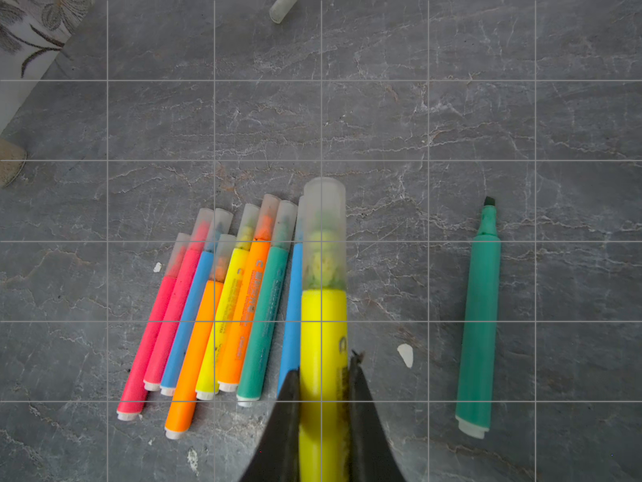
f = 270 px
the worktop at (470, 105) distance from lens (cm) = 20
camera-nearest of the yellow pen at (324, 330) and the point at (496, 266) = yellow pen at (324, 330)
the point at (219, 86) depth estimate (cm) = 30
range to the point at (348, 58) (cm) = 25
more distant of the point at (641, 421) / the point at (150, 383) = point at (150, 383)
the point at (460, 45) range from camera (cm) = 22
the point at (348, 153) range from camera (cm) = 22
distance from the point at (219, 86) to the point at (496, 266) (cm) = 31
